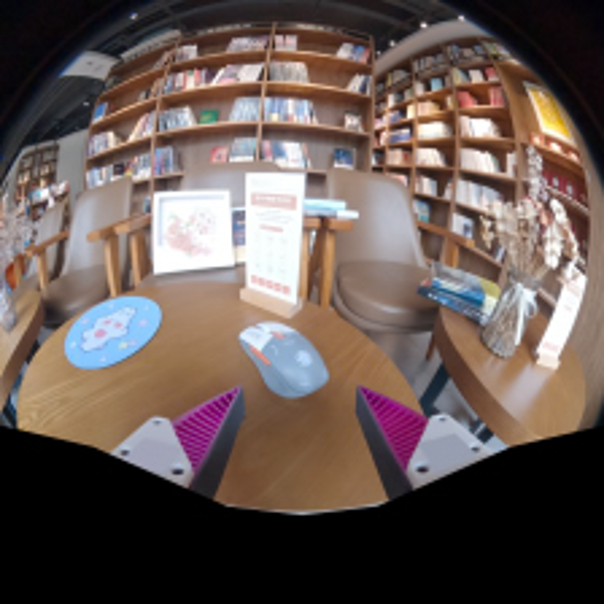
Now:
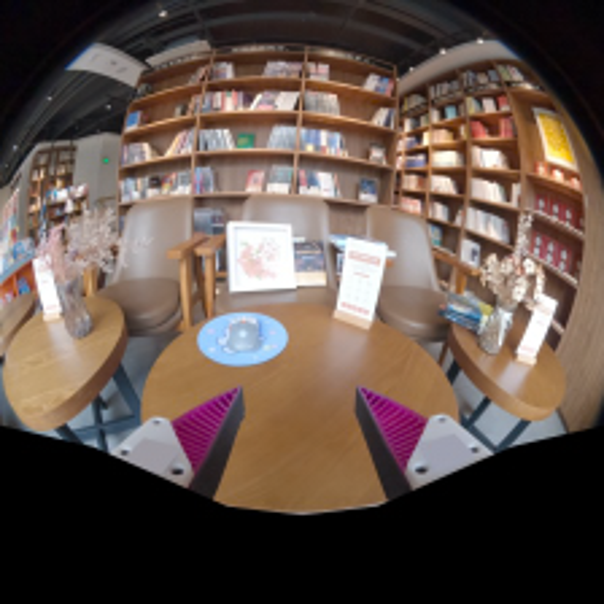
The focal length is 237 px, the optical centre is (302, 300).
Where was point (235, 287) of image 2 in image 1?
[160, 267]
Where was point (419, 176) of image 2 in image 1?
[404, 151]
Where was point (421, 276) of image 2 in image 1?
[402, 249]
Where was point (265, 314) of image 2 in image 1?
[149, 297]
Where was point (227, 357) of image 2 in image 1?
[81, 355]
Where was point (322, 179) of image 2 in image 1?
[289, 149]
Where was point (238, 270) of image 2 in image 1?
[164, 248]
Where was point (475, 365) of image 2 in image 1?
[478, 379]
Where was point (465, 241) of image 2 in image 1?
[456, 216]
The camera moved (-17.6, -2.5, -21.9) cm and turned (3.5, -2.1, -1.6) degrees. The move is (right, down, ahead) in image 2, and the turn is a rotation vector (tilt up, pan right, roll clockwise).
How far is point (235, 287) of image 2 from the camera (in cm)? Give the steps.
In image 1: (160, 267)
Lens distortion: too large to triangulate
Estimated depth ≈ 91.3 cm
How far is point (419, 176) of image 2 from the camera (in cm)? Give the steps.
In image 1: (404, 151)
Lens distortion: too large to triangulate
Estimated depth ≈ 284.7 cm
